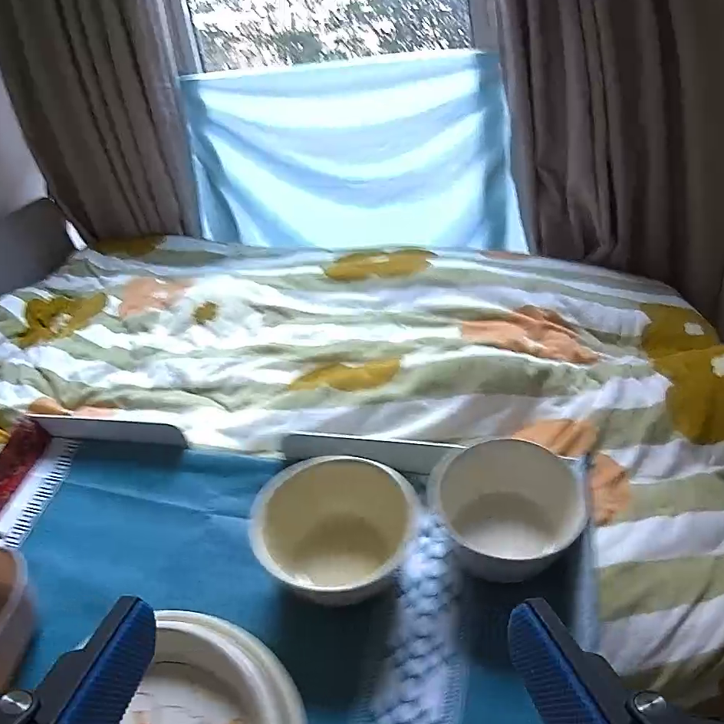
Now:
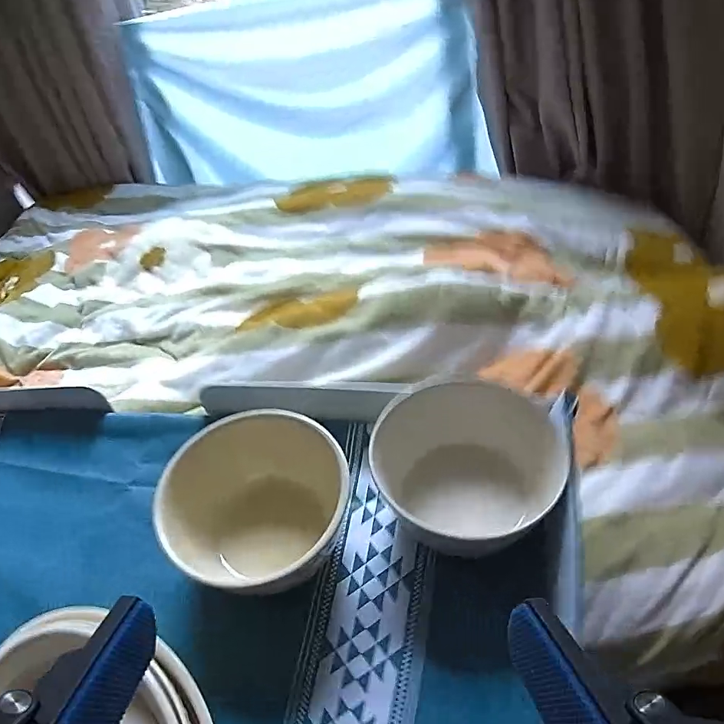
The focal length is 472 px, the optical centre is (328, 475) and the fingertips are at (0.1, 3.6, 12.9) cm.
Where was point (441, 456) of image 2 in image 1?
[485, 501]
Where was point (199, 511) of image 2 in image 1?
[286, 535]
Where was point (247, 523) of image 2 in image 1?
[325, 547]
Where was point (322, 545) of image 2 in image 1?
[390, 567]
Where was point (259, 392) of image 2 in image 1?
[334, 441]
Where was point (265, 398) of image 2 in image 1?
[340, 447]
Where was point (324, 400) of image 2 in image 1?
[389, 453]
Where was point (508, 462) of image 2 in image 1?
[538, 507]
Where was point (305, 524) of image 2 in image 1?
[375, 551]
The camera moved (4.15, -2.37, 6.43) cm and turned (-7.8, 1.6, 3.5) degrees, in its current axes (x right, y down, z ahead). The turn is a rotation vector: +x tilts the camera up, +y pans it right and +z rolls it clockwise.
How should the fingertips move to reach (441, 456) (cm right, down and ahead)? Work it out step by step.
In image 1: (485, 501)
Lens distortion: too large to triangulate
Depth ≈ 31.2 cm
Right of the camera = (x - centre x) · depth / focal length = (441 - 328) · 31.2 / 472 = 7.5 cm
Down from the camera = (y - centre y) · depth / focal length = (456 - 475) · 31.2 / 472 = -1.3 cm
Offset = (right, down, depth) - fingertips = (7.5, -1.3, 31.2) - (0.1, 3.6, 12.9) = (7.4, -4.9, 18.3) cm
Would closing now pinch that exact spot? no
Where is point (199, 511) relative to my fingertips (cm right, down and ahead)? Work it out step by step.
In image 1: (286, 535)
Lens distortion: small
Corrected for the turn = (286, 535) rotated by (7.8, -1.6, -3.5) degrees = (275, 473)
Parallax in x = 275 - 199 = 76 px
Pixels from centre = 275 - 328 = -53 px
Depth = (focal length · move right - pixels from centre · move ahead) / parallax = (472 · 4.15 - (-53) · 6.43) / 76 = (1958.8 - (-340.79)) / 76 = 2299.59 / 76 = 30.3 cm
Right of the camera ≈ -8.6 cm
Down from the camera ≈ 2.3 cm
Offset = (right, down, depth) - fingertips = (-8.6, 2.3, 30.3) - (0.1, 3.6, 12.9) = (-8.7, -1.3, 17.4) cm
Would closing now pinch that exact spot? no
